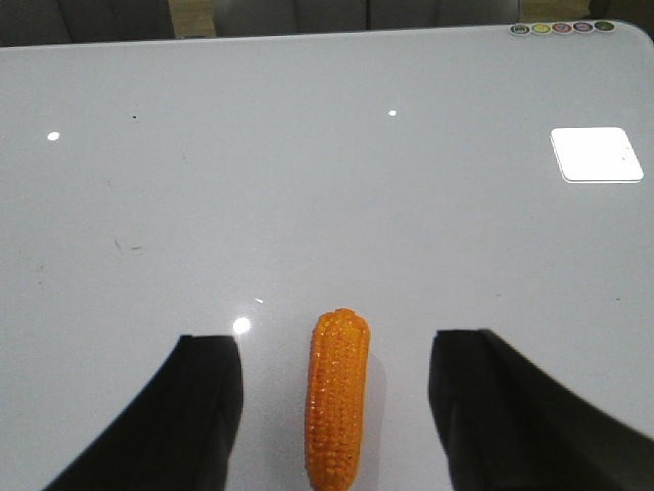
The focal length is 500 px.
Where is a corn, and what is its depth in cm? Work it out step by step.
Location: (341, 335)
Edges: (306, 398), (362, 402)
Apparent size = √((362 − 306)² + (402 − 398)²) = 56 px
Actual size ≈ 3.9 cm
Distance from the camera = focal length × actual size / apparent size = 500 × 3.9 / 56 = 34.8 cm
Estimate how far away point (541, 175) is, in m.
0.531
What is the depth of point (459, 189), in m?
0.526
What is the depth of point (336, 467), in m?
0.327
